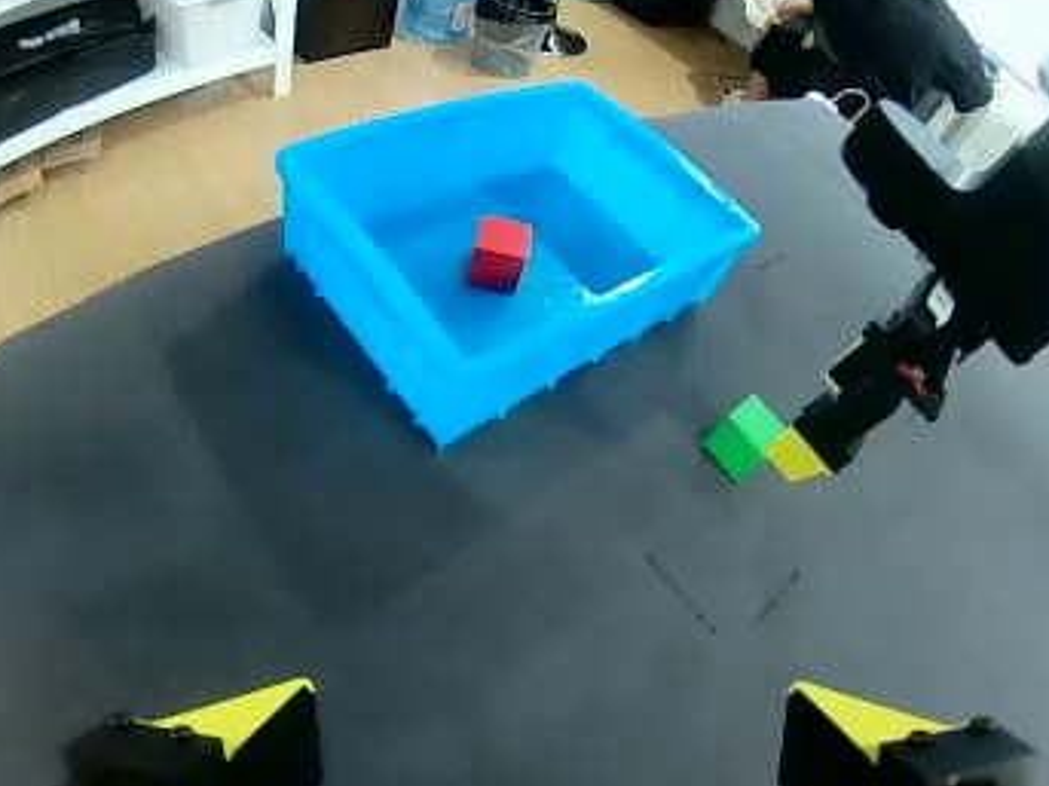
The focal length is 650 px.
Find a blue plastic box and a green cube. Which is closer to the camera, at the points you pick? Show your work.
Blue plastic box: pixel (637, 237), depth ~ 41.6 cm
Green cube: pixel (741, 441), depth ~ 33.0 cm
Comparison: 33.0 < 41.6
Closer: green cube
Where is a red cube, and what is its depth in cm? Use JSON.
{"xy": [503, 246], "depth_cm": 33.3}
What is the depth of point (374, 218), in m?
0.35
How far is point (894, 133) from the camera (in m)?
0.19
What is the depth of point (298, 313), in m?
0.32
